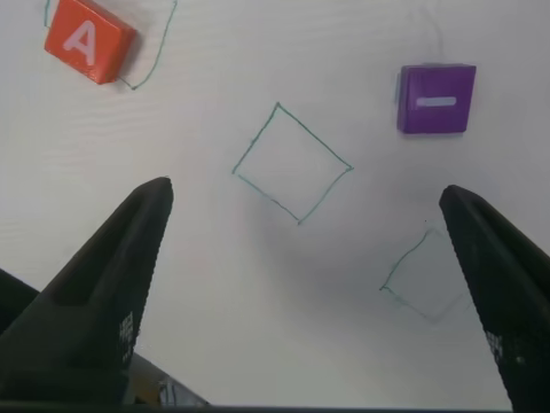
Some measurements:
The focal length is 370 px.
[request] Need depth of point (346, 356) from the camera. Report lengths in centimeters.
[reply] 25.5
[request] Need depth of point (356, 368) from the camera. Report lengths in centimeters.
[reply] 25.9
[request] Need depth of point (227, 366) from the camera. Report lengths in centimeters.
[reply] 26.8
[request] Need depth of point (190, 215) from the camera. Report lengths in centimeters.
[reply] 22.1
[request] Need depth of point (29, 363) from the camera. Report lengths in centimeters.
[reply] 6.3
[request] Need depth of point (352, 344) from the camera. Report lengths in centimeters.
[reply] 25.0
